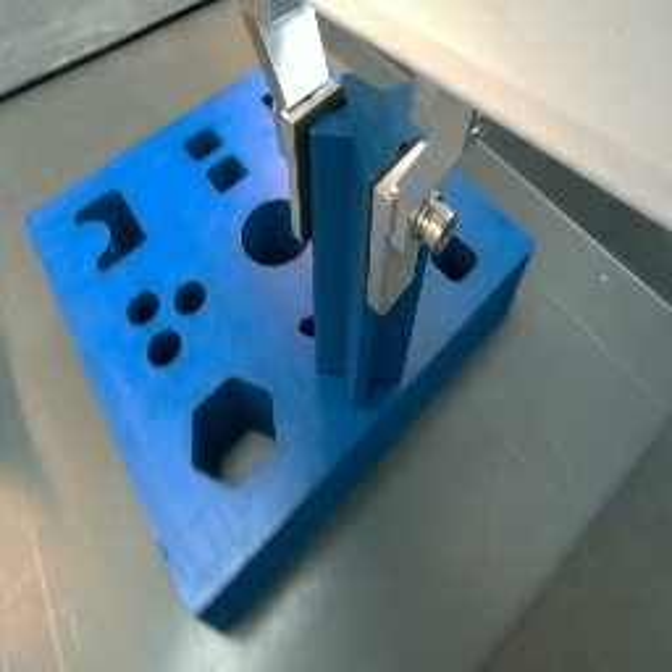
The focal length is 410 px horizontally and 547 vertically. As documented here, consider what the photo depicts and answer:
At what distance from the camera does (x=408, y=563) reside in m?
0.214

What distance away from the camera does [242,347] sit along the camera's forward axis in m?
0.215

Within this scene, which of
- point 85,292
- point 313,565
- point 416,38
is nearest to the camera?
point 416,38

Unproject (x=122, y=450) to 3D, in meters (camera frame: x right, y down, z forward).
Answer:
(-0.098, 0.041, 0.192)

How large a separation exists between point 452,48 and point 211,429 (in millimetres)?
184

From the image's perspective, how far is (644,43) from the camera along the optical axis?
0.188 feet

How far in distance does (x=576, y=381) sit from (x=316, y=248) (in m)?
0.195

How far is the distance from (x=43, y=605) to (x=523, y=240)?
0.304 meters

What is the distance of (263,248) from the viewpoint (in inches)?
11.00

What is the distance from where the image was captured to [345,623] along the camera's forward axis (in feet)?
0.666

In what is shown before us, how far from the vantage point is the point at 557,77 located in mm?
65

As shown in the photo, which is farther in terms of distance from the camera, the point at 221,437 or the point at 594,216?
the point at 594,216

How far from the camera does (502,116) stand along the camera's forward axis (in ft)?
0.241

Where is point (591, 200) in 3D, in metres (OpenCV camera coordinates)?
(0.192, -0.074, 0.296)

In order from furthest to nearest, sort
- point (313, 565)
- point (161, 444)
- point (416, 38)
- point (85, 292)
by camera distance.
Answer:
point (85, 292), point (313, 565), point (161, 444), point (416, 38)

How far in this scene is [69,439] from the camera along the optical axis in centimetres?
25.2

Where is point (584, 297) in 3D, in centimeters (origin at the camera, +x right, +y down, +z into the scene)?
(17.7, -2.0, 28.1)

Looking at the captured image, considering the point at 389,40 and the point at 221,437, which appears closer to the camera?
the point at 389,40

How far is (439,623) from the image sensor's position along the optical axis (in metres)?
0.201

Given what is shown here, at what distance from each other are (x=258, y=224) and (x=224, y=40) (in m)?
0.268

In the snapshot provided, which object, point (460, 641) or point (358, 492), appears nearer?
point (460, 641)

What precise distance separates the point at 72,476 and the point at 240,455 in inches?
4.00

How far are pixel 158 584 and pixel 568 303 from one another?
28.7 centimetres
